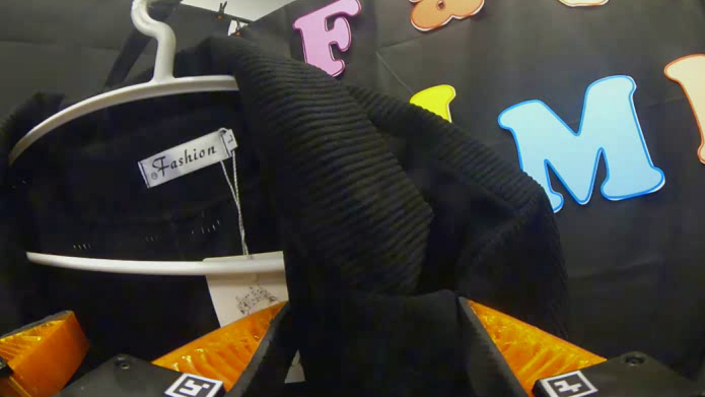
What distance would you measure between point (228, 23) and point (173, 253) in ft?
4.974

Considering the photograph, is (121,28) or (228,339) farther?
(121,28)

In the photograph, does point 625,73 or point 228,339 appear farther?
point 625,73

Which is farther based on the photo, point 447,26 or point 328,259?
point 447,26

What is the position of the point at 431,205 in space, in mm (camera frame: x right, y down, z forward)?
(35, 4, 140)

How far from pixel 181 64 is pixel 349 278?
143mm

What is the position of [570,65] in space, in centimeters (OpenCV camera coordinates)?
(50.5, -34.0, 56.7)

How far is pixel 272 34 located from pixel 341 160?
1.263 metres

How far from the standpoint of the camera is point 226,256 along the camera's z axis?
0.495 feet

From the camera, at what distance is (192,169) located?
0.147 meters

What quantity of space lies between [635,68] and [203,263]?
0.854 m

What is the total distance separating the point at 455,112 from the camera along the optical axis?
73.8 centimetres

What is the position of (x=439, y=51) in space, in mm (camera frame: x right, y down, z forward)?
(233, -450, 771)

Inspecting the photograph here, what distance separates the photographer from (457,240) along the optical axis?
141 millimetres

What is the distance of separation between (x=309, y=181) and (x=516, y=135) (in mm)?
671

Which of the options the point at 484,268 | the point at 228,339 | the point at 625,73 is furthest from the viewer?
the point at 625,73

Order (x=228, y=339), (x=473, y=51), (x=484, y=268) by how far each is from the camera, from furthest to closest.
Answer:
(x=473, y=51) > (x=484, y=268) > (x=228, y=339)

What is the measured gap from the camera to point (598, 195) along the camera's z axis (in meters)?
0.532

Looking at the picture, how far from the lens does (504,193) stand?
0.142 m

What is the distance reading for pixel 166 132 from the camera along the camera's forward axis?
14.3 cm

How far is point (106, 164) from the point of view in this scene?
0.141 meters

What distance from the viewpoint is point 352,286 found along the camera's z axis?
11.9 centimetres

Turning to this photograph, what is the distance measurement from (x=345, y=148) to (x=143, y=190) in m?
0.112
